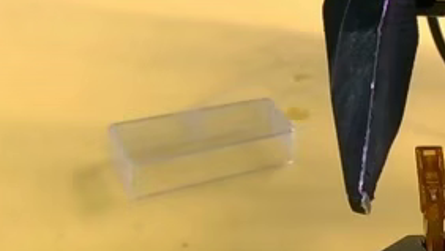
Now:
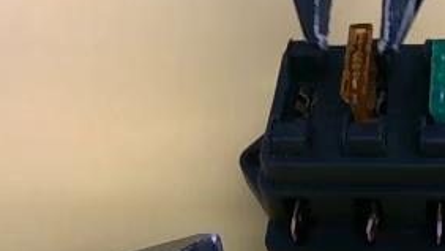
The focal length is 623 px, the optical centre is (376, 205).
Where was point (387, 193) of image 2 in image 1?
out of view
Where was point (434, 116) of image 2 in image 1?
out of view
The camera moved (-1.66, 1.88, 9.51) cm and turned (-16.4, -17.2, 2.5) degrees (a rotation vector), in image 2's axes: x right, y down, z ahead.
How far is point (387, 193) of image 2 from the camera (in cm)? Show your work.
Match in image 1: out of view, so can't triangulate
Depth: about 12.5 cm
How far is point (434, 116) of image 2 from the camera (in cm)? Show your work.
Match in image 1: out of view, so can't triangulate
Depth: about 11.9 cm
